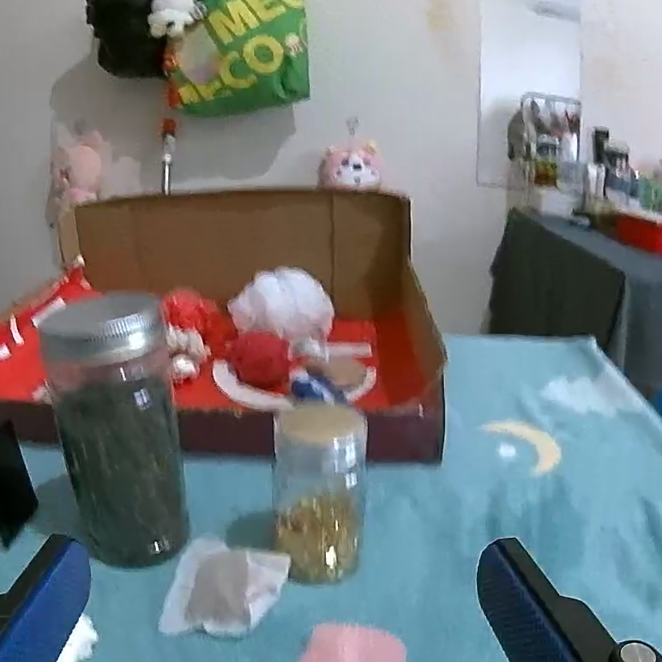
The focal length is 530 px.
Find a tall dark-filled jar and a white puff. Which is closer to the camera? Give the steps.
Tall dark-filled jar: pixel (122, 434), depth ≈ 22.0 cm
White puff: pixel (285, 297), depth ≈ 45.2 cm
Compare the depths: 22.0 < 45.2
Closer: tall dark-filled jar
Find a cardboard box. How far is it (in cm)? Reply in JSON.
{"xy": [250, 228], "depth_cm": 51.8}
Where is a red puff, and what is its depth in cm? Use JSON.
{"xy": [255, 357], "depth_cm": 41.2}
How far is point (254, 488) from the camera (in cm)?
31.1
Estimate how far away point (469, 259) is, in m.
1.348
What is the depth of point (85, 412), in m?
0.213
